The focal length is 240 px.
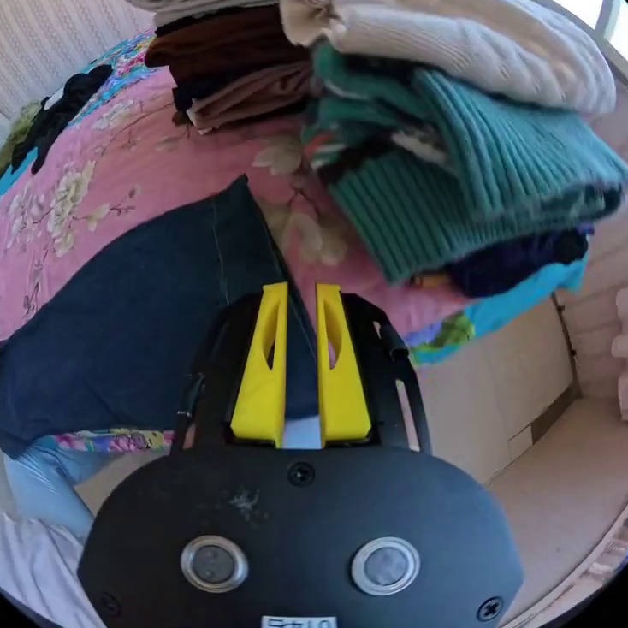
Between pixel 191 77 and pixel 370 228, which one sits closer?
pixel 370 228

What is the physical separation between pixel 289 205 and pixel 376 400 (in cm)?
24.1

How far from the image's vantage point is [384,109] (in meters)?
0.104

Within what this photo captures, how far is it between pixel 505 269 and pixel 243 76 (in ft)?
1.275

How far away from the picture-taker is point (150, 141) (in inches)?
11.35

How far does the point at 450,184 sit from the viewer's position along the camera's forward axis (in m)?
0.132

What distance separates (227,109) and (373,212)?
29.5 cm

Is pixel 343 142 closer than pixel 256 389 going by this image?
No

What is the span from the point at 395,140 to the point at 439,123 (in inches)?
1.37

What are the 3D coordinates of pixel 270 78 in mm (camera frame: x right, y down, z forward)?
(-53, -304, 213)

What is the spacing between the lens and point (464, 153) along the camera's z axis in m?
0.090

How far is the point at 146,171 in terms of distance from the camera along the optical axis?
0.901 feet

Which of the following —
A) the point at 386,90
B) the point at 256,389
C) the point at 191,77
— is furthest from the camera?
the point at 191,77

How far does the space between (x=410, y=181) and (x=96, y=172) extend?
20.87 inches

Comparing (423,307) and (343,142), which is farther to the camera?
(423,307)

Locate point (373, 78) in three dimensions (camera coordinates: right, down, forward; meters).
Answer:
(0.036, -0.127, 0.089)

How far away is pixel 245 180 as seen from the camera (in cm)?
25.1

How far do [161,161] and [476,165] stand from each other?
406mm

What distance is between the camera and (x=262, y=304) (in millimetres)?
101

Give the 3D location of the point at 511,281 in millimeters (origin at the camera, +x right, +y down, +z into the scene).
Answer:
(197, -25, 193)

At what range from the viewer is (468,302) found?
0.751 feet

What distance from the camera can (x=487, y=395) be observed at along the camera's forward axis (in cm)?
73.7

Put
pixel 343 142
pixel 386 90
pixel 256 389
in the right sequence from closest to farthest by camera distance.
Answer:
1. pixel 256 389
2. pixel 386 90
3. pixel 343 142
